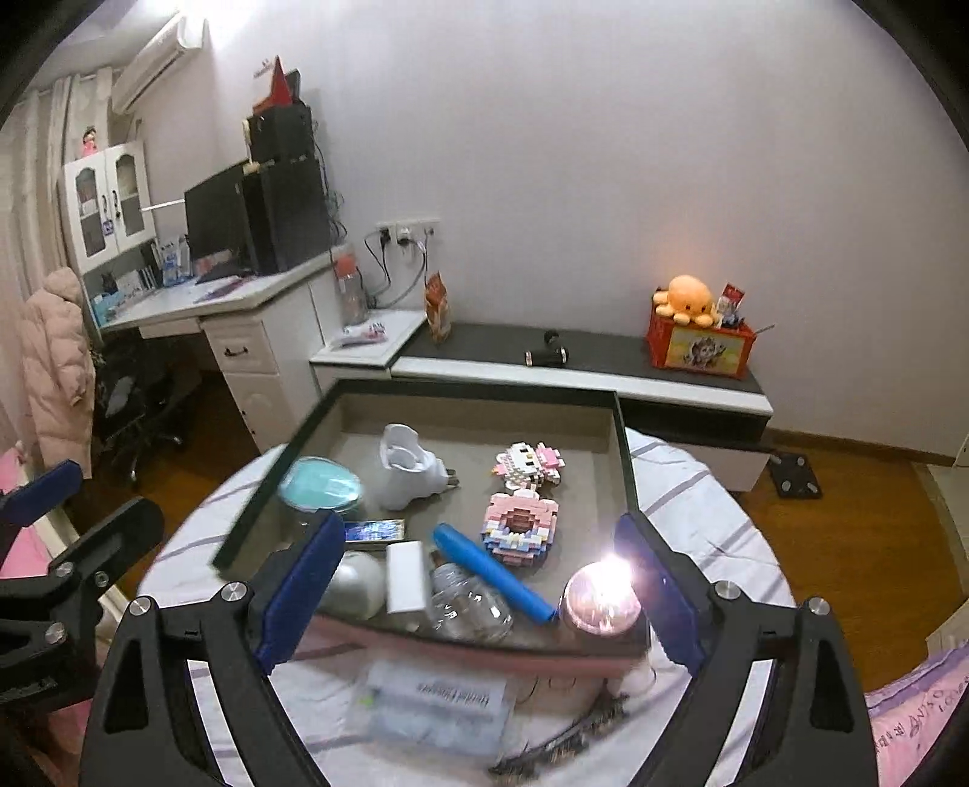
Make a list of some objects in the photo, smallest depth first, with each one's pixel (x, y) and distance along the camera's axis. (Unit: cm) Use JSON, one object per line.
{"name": "clear plastic packet", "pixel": [466, 715], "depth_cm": 15.2}
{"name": "white rectangular box", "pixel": [409, 592], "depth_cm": 20.2}
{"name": "clear glass bottle", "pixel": [465, 607], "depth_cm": 21.8}
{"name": "blue cylindrical tube", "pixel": [458, 548], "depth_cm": 24.0}
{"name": "teal oval container", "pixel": [311, 484], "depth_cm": 28.0}
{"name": "orange plush toy", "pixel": [687, 299], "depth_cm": 91.2}
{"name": "clear glass bottle", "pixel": [351, 292], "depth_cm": 125.7}

